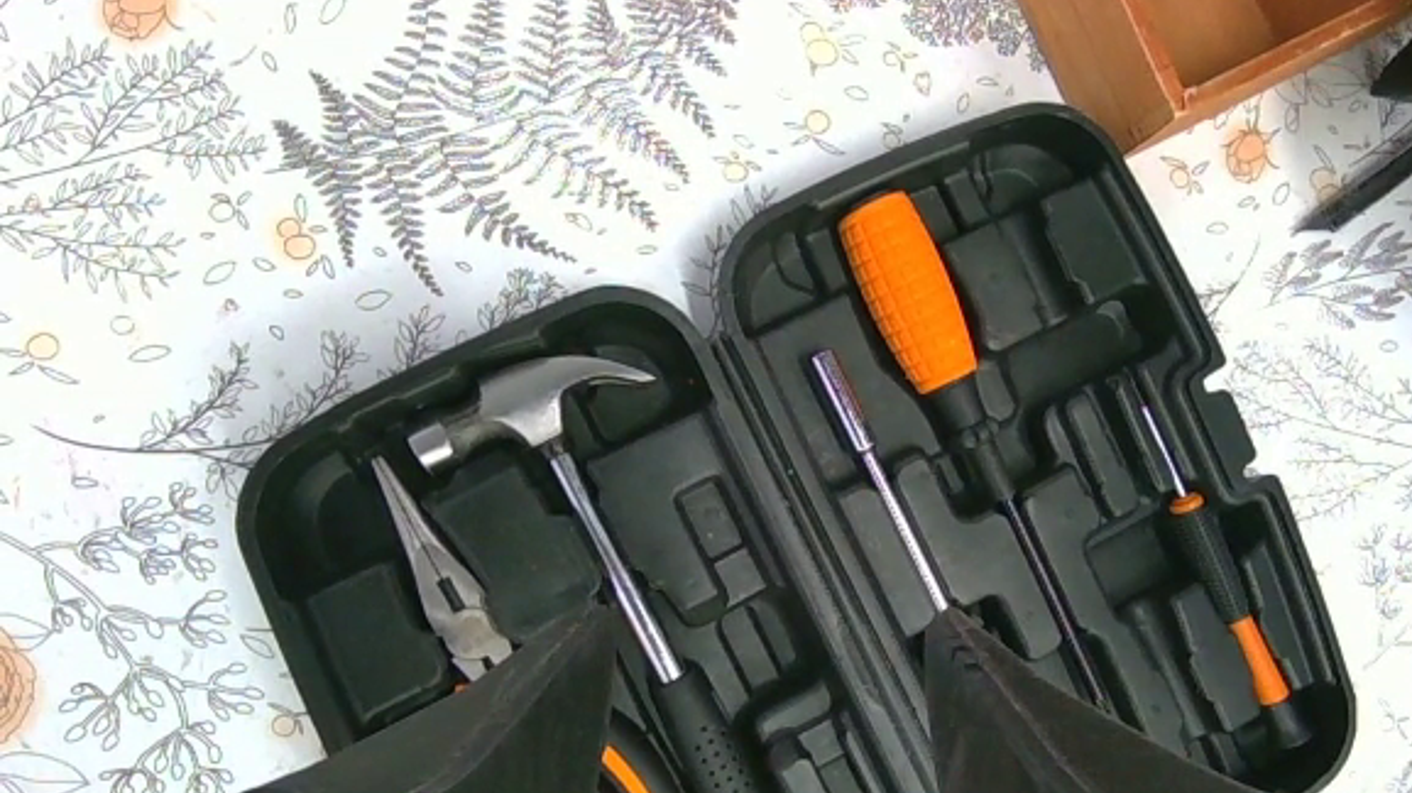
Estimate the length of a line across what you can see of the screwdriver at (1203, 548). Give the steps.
Actual size ≈ 13.5 cm
Endpoints: (1133, 388), (1290, 747)
Size in the image = sqrt((1290 - 1133)^2 + (747 - 388)^2) = 392 px
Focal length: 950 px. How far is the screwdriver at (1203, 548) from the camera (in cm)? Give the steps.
Depth = focal length * actual size / size in the image = 950 * 13.5 / 392 = 32.7 cm
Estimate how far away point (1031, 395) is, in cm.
32.4
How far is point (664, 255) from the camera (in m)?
0.31
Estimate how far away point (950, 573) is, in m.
0.30
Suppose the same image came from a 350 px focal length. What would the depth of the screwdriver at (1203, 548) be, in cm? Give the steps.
Depth = focal length * actual size / size in the image = 350 * 13.5 / 392 = 12.1 cm
